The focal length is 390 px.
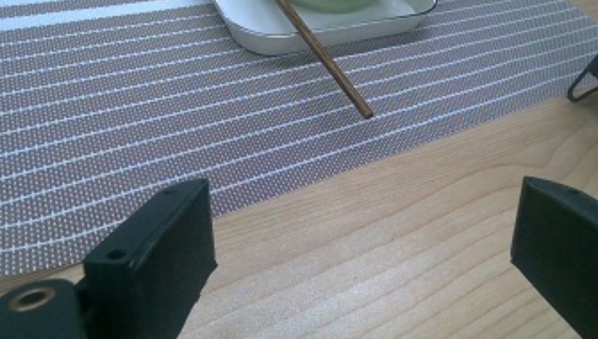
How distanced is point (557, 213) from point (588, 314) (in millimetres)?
21

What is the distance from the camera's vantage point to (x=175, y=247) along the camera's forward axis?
0.251 ft

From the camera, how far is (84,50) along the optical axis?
8.68 inches

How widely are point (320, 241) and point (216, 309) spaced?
0.051 metres

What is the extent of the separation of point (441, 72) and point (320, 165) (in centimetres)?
11.7

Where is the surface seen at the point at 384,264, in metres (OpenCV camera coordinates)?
(0.037, 0.042, 0.166)

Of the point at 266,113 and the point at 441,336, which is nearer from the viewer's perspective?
the point at 441,336

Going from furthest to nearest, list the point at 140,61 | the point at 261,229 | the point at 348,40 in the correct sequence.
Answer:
the point at 348,40, the point at 140,61, the point at 261,229

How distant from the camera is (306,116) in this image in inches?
8.31

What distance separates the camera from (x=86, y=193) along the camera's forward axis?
0.559 feet

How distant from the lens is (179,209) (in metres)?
0.079

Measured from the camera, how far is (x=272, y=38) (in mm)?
217

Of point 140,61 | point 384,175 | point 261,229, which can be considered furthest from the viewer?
point 140,61

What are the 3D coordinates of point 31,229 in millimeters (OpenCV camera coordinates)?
(-106, 24, 159)

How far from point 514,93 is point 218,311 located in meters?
0.222

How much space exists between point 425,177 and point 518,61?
0.140m

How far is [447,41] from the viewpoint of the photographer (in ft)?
0.880

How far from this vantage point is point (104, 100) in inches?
7.93

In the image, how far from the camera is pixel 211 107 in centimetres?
20.7

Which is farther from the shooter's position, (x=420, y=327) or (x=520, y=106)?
(x=520, y=106)

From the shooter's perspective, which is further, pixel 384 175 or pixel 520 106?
pixel 520 106

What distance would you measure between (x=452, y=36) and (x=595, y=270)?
9.42 inches

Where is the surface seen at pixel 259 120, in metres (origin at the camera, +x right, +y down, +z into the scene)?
(-0.020, -0.026, 0.206)
